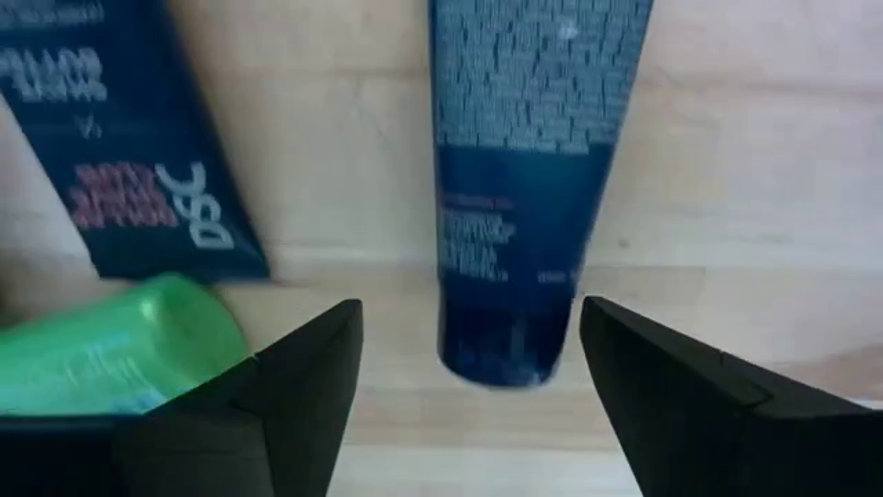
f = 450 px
In the gripper's frame of reference, is the green bottle up or down from the jaws' axis, and how much? down by 5 mm
How far is the green bottle displaced sideways from the gripper fingers? left by 87 mm
